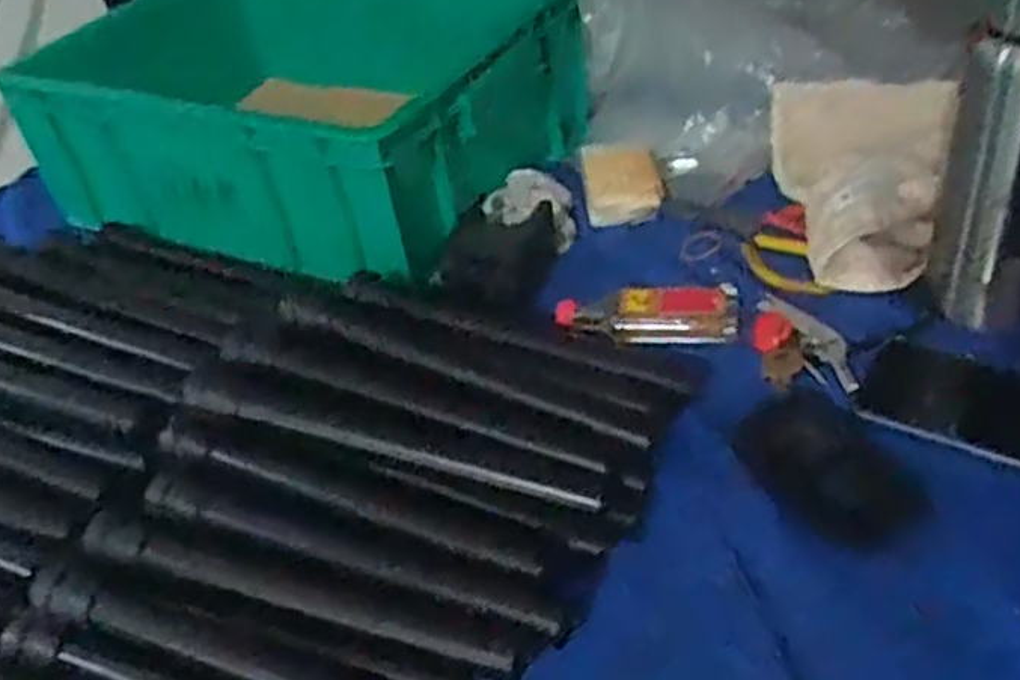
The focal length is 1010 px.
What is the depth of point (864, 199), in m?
0.709
